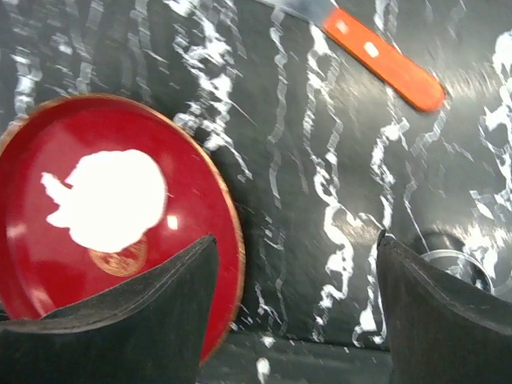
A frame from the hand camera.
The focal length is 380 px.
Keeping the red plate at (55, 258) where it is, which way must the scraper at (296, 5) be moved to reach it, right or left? left
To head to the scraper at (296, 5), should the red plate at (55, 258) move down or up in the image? up
